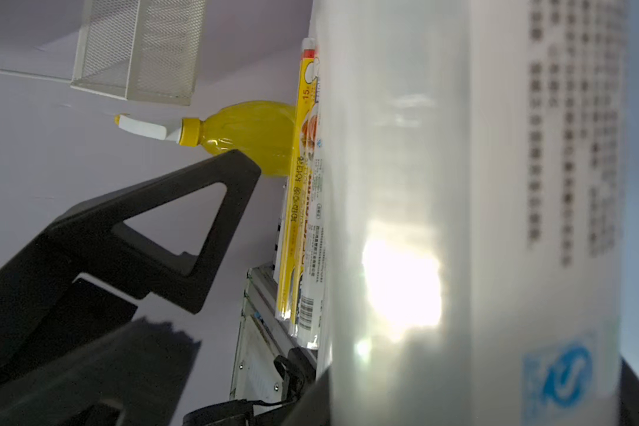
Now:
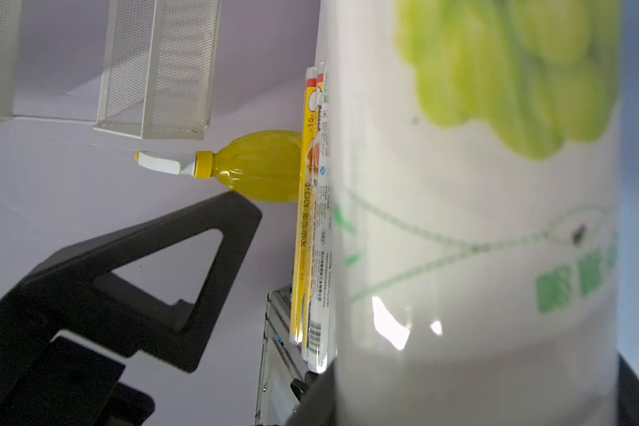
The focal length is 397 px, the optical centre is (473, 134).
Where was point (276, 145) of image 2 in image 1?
[267, 116]
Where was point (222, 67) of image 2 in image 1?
[209, 33]
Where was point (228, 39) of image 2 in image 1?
[216, 4]
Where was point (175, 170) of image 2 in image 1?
[160, 135]
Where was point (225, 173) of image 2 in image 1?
[212, 142]
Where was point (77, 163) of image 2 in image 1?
[50, 124]
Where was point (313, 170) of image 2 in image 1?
[308, 143]
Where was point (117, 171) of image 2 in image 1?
[94, 134]
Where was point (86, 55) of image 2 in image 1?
[63, 9]
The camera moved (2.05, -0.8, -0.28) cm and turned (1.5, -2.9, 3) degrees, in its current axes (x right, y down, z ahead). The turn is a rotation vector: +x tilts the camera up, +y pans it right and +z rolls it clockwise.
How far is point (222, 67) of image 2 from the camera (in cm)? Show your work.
In image 1: (209, 33)
Lens distortion: small, but non-square pixels can throw off triangulation
Estimated depth ≈ 59.9 cm
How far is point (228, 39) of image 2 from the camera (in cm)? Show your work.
In image 1: (216, 4)
Lens distortion: small, but non-square pixels can throw off triangulation
Estimated depth ≈ 60.2 cm
